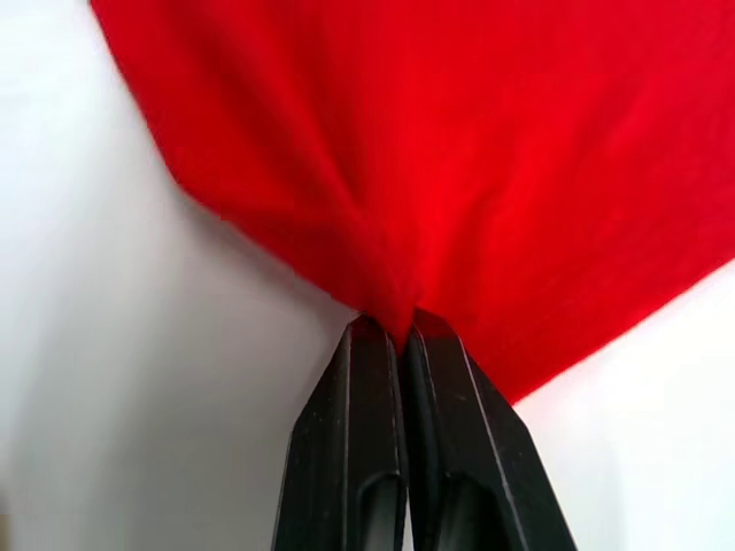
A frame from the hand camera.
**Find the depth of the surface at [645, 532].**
9.5cm

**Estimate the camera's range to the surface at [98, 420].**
9.1cm

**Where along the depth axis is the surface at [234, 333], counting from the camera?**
9.7cm

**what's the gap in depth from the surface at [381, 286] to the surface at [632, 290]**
2.0cm

